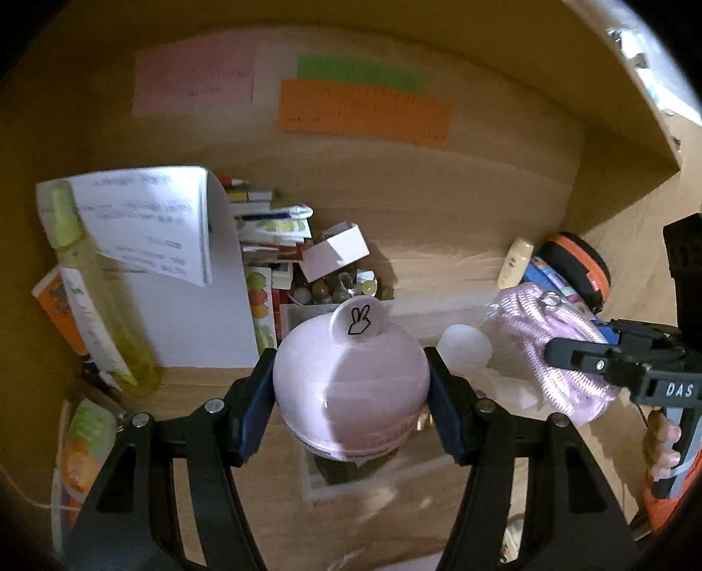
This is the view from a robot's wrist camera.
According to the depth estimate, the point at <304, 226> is 232 mm from the camera.
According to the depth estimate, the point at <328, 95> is 238 mm from the camera.
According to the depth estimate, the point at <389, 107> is 258 mm from the camera.
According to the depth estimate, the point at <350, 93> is 241 mm from the camera.
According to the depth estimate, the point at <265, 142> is 255 mm from the camera.
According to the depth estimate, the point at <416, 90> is 248 mm from the camera.
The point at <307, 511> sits 154 mm from the camera.
